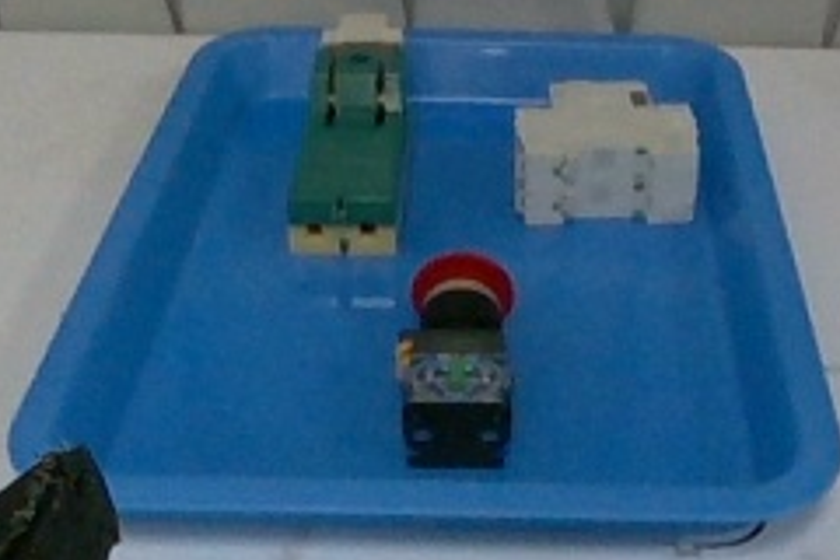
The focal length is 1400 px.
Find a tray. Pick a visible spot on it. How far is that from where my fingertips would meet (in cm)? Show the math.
Where the fingertips would meet: pixel (646, 469), depth ≈ 10.2 cm
Tray: pixel (194, 330), depth ≈ 53.1 cm
Ahead = object depth − fingertip depth = 53.1 − 10.2 = 42.9 cm
Right of the fingertips ≈ -13.4 cm
Down from the fingertips ≈ 3.8 cm
Distance = √(ahead² + right² + down²) = √(42.9² + (-13.4)² + 3.8²) = 45.1 cm
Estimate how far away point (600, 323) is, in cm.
54.1
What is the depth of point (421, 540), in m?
0.443
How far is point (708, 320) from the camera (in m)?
0.545
